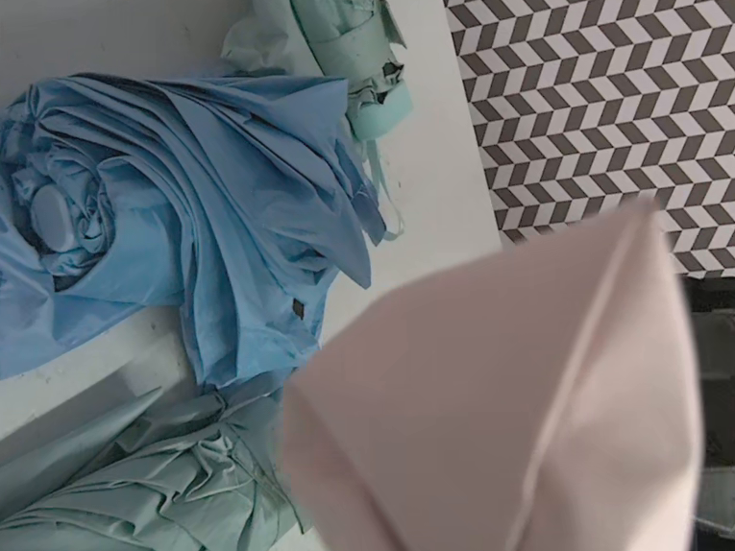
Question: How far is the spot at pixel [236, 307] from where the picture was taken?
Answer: roughly 299 mm

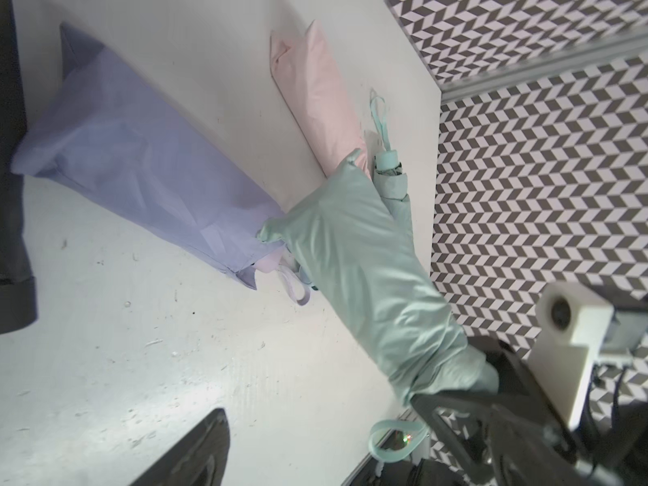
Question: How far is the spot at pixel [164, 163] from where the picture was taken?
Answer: roughly 181 mm

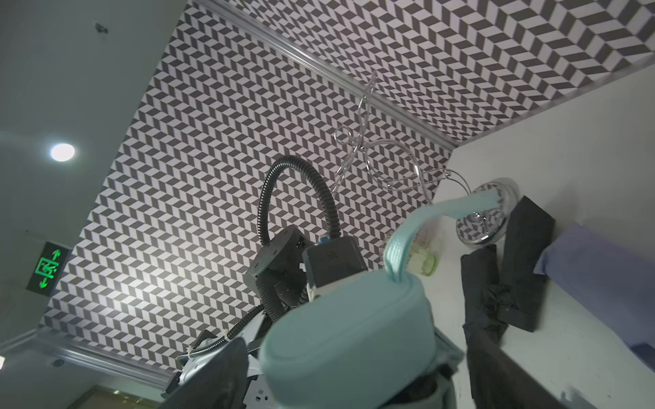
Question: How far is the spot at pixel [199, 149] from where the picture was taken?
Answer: roughly 663 mm

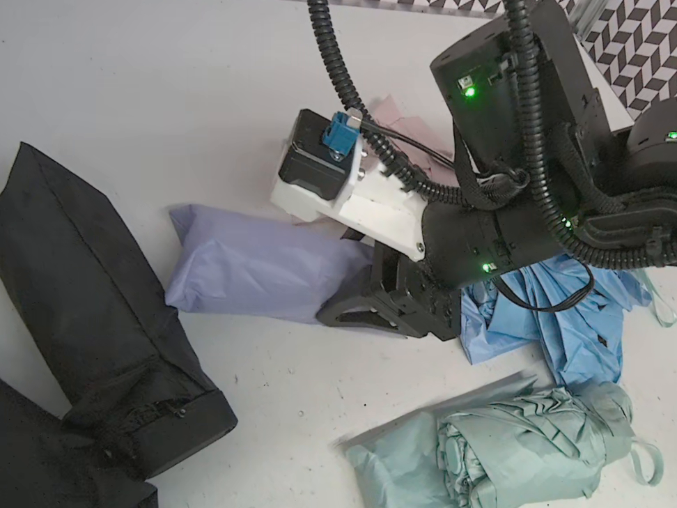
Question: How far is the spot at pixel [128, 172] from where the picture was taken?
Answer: roughly 413 mm

